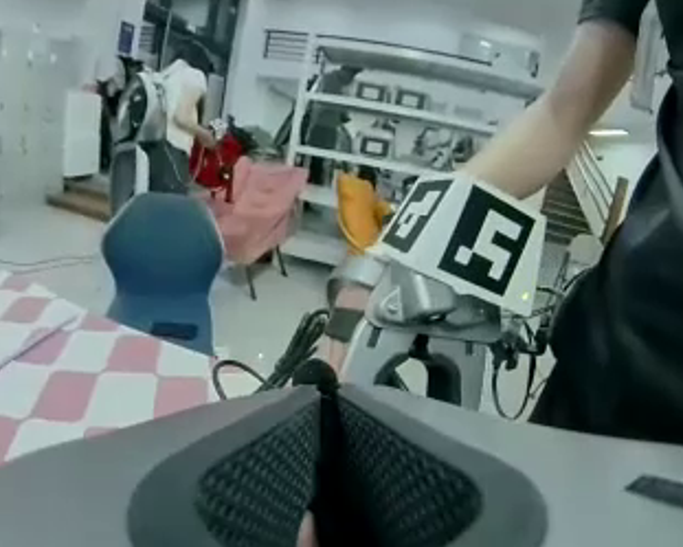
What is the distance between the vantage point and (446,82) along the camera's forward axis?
2.478m

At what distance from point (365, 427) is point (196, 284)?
120.5 centimetres

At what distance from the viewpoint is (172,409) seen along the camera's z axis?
1.191 ft

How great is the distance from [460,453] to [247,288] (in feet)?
7.897

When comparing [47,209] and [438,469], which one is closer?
[438,469]

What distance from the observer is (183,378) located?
415mm

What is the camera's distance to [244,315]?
209.9cm

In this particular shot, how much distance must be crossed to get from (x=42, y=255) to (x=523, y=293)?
3.126m

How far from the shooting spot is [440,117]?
232.2 centimetres

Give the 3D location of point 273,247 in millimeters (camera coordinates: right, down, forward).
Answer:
(-530, -199, 2547)

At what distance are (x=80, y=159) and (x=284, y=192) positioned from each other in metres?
2.768

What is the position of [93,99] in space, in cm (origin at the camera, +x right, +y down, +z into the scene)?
(-291.1, -194.2, 296.1)

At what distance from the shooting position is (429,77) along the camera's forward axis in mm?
2475

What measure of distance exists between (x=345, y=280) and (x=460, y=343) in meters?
0.088

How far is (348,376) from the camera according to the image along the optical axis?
19.5cm

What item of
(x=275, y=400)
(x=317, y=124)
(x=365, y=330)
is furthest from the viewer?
(x=317, y=124)

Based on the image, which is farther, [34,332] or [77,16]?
[77,16]

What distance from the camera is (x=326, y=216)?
3.002 meters

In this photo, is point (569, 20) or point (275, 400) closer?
point (275, 400)

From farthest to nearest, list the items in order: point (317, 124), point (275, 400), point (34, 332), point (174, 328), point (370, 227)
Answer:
point (317, 124), point (370, 227), point (174, 328), point (34, 332), point (275, 400)

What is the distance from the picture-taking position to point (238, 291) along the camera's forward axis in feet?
7.653

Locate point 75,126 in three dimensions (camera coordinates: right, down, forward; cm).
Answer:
(-301.1, -157.2, 287.4)

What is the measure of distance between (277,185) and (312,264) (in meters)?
0.826
